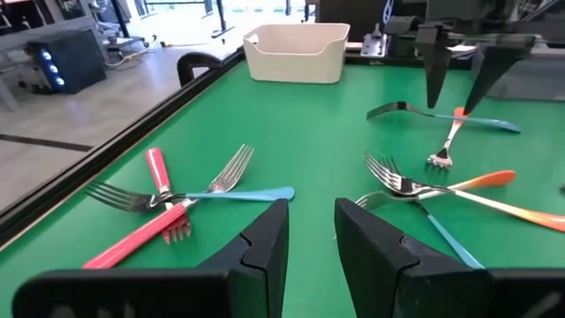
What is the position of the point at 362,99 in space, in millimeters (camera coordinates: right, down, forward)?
(129, -104, 477)

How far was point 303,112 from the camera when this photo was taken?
451 mm

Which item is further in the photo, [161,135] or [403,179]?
[161,135]

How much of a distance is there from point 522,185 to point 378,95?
252mm

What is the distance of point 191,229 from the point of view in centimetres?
26.9

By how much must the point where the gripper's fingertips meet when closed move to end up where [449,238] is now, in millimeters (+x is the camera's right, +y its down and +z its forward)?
(132, 47, 135)

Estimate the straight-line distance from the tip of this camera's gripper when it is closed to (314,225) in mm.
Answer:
163

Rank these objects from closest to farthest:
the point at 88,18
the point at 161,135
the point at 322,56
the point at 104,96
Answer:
the point at 161,135
the point at 322,56
the point at 104,96
the point at 88,18

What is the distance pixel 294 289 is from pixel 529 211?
22.7 cm

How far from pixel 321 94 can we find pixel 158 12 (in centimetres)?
532.3

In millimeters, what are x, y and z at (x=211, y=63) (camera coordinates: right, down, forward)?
(-154, -205, 594)

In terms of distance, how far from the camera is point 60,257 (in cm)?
25.2

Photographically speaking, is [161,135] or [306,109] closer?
[161,135]

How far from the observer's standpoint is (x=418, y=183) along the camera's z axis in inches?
11.22

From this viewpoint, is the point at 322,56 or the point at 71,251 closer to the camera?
the point at 71,251

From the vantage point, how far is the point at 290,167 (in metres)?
0.340

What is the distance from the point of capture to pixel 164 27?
4301 mm

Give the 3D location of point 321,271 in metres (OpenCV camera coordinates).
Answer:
(0.029, 0.088, 0.228)

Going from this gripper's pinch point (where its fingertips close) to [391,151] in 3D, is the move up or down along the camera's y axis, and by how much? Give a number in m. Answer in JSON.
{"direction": "up", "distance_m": 0.032}

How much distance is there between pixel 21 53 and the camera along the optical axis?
8.723 ft

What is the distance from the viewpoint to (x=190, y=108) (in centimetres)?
48.5

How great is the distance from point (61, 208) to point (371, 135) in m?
0.376

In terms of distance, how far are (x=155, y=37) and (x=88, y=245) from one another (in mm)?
4376

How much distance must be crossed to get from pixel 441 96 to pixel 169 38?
13.883ft

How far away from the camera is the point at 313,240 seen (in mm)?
253

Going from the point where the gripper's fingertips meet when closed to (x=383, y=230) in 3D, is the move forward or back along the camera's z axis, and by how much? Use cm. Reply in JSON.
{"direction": "back", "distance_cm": 3.2}

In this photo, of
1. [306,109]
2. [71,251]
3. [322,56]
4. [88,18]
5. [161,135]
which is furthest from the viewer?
[88,18]
